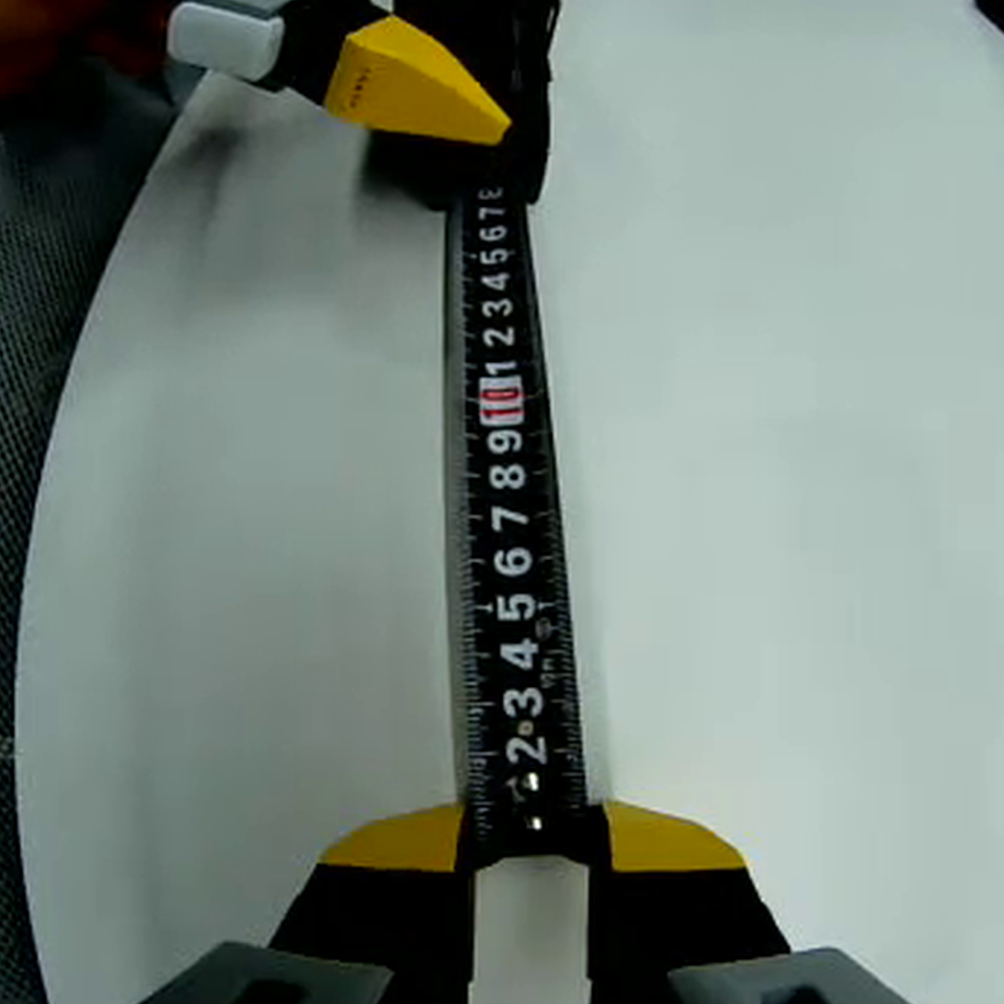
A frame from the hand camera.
The span of the black tape measure from edge to edge is 2.0cm.
In this image, the depth of the black tape measure is roughly 10.9cm.
